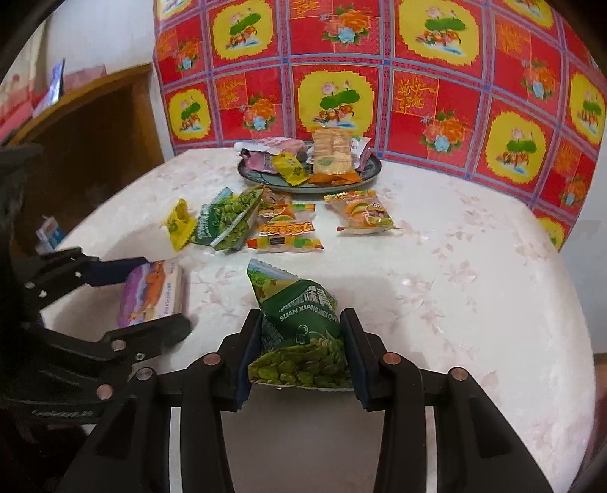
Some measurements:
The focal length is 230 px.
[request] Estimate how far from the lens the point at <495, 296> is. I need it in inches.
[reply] approx. 5.0 in
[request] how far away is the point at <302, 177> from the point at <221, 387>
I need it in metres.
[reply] approx. 0.220 m
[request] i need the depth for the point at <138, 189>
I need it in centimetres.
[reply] approx. 28.5 cm
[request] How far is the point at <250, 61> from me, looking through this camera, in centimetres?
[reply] approx. 26.9 cm
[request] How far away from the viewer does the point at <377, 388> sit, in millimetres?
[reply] approx. 65 mm
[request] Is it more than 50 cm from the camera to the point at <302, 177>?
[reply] no
